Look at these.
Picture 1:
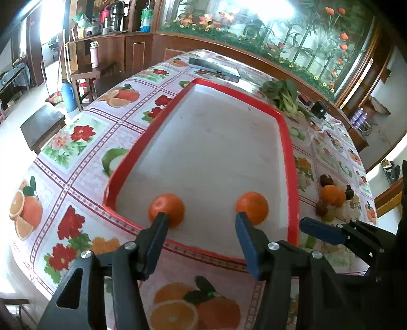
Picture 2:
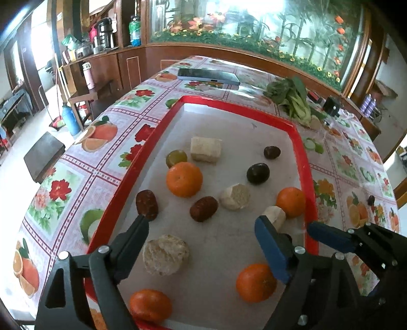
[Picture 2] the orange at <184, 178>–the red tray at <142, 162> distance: 5.8 centimetres.
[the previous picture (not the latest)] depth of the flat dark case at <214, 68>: 38.8 centimetres.
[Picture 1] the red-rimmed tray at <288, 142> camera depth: 23.4 centimetres.
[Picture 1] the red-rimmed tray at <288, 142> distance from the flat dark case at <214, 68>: 32.3 centimetres.
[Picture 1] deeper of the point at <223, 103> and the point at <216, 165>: The point at <223, 103>.
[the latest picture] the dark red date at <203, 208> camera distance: 14.1 centimetres.
